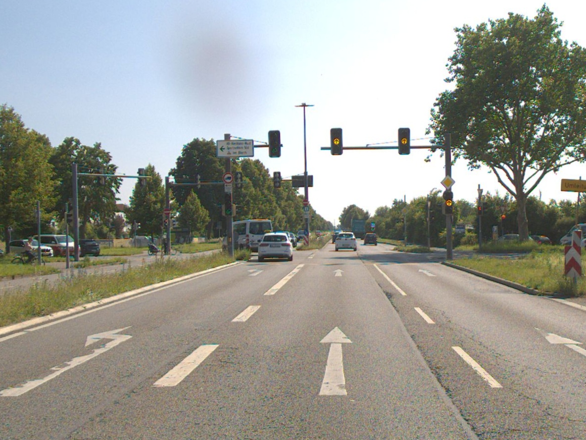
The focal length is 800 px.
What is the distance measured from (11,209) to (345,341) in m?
46.4

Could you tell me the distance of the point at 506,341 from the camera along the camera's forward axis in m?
11.5

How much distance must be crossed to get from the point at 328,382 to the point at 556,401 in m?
2.36

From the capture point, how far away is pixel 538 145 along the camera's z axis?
54747 millimetres

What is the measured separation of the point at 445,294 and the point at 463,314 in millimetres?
4763

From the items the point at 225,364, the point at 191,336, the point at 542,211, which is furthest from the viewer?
the point at 542,211

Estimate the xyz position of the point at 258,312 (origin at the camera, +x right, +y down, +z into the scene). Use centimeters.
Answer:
(-68, 173, 1570)

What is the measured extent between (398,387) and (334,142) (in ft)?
118

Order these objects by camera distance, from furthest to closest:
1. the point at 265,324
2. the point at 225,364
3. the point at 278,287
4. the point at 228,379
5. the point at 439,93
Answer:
the point at 439,93 → the point at 278,287 → the point at 265,324 → the point at 225,364 → the point at 228,379

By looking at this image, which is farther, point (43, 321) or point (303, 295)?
point (303, 295)

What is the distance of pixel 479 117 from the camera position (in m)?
53.5

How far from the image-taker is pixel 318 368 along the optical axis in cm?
923

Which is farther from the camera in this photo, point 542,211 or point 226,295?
point 542,211

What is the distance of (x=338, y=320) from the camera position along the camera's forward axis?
14328 millimetres

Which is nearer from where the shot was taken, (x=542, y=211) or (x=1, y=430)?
(x=1, y=430)

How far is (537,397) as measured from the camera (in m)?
7.47

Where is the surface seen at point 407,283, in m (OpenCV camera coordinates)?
(3.47, 1.83, 24.03)

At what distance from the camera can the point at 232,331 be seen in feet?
42.3

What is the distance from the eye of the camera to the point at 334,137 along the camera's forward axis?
4357 cm

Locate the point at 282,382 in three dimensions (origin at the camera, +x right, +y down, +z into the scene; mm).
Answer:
(-112, 1627, 8407)

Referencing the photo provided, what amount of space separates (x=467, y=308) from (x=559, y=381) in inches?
323

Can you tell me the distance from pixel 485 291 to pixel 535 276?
4244 millimetres

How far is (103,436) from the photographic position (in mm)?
6241
